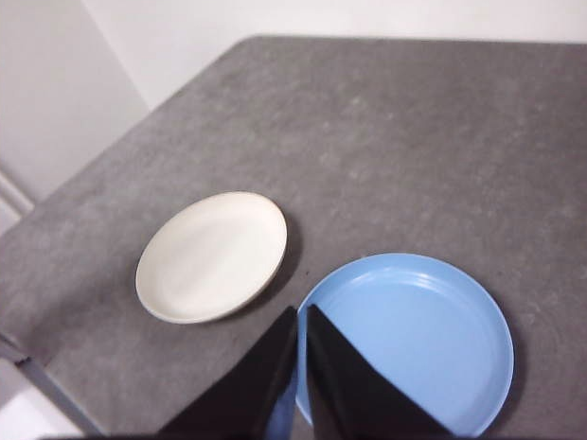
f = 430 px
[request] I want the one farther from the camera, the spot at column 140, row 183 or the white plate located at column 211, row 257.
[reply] spot at column 140, row 183
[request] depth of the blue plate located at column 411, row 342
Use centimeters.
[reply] 40.2
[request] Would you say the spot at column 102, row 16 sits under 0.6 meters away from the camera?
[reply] no
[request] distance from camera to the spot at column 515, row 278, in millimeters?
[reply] 418
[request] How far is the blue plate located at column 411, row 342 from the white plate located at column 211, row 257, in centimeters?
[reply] 27.3
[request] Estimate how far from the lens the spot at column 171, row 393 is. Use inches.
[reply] 17.6
